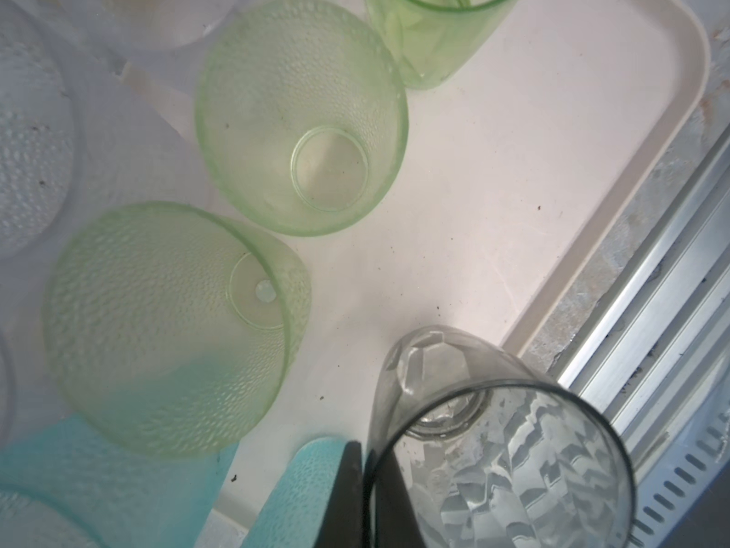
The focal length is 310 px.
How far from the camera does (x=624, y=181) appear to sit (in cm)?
17.9

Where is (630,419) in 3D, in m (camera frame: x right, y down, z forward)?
(0.177, 0.090, 0.200)

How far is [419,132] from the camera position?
184mm

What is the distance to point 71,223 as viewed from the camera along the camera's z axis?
3.90 inches

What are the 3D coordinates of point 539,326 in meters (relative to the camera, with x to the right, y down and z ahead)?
(0.105, 0.030, 0.182)

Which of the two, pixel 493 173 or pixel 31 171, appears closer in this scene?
pixel 31 171

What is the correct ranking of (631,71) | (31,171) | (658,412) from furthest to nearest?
(658,412), (631,71), (31,171)

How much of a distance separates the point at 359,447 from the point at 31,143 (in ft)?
0.416

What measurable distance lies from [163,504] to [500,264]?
0.192 m

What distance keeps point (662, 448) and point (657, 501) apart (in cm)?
3.6

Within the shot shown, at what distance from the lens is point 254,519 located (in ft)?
0.704

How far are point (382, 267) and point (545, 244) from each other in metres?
0.101

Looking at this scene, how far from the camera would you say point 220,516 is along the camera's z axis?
0.217 meters

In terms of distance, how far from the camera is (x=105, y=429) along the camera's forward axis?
4.11 inches

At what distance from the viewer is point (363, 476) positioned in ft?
0.256

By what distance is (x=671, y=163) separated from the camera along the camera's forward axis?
0.183 metres

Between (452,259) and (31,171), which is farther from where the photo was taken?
(452,259)

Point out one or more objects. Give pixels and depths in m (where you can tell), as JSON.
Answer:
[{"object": "smoky grey glass", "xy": [503, 452]}, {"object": "tray", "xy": [512, 164], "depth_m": 0.184}]
